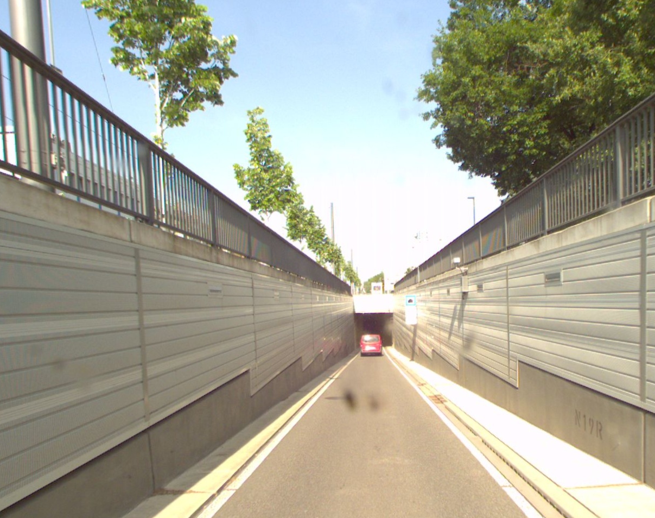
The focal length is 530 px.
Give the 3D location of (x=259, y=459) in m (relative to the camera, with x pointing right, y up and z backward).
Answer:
(-0.88, -2.59, -6.66)

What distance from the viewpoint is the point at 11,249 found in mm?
3470

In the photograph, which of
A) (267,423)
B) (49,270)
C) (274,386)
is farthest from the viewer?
(274,386)

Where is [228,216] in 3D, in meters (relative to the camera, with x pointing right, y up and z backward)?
(-1.73, 0.68, -9.73)

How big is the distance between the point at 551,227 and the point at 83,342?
6681 mm

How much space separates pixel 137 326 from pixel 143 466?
4.28 ft

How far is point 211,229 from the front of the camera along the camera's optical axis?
8619 millimetres

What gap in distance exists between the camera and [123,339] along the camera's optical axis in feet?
15.7

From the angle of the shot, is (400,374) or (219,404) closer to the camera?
(219,404)

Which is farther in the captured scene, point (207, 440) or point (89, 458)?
point (207, 440)

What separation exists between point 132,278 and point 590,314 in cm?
505

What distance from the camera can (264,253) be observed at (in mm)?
12664

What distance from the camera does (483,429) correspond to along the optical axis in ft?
26.1

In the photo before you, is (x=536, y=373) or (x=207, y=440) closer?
(x=207, y=440)

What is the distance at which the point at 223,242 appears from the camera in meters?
9.30

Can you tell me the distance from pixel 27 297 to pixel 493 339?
9.43m

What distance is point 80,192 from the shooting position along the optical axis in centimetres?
485

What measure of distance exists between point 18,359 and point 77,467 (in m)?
0.97

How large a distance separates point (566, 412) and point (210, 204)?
6140mm

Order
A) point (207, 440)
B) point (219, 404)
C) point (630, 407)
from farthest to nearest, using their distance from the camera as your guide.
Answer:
point (219, 404) > point (207, 440) > point (630, 407)

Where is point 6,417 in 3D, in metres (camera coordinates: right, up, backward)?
(-1.91, -0.95, -3.20)

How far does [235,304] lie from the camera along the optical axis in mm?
8782

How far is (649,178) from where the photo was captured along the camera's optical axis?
520 centimetres
